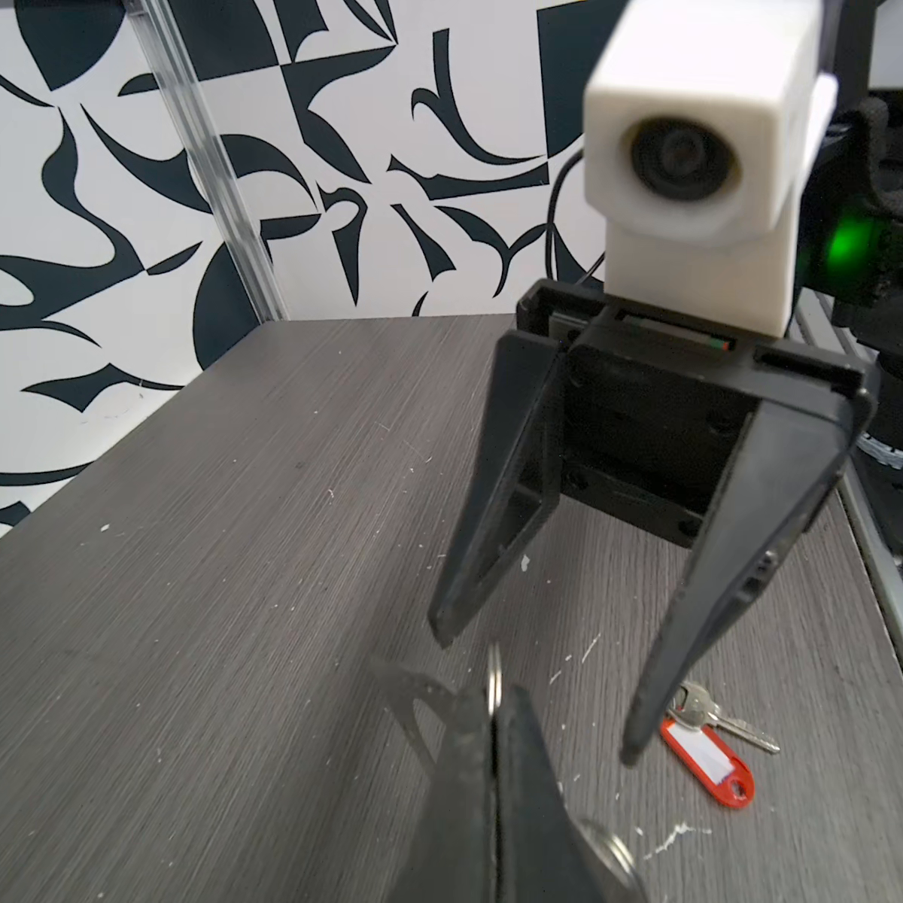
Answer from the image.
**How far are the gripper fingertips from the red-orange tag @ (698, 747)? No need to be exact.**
Something like 8 in.

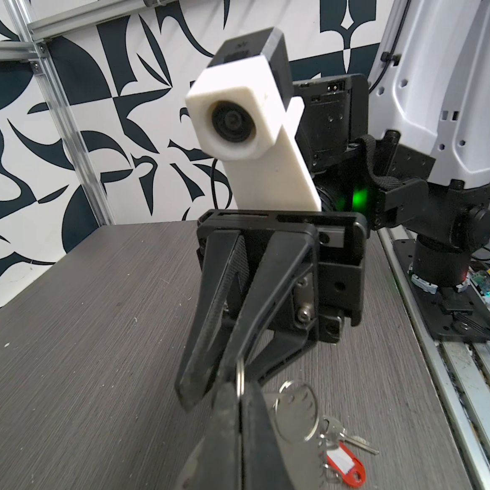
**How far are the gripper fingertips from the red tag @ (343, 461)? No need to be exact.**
Something like 9 in.

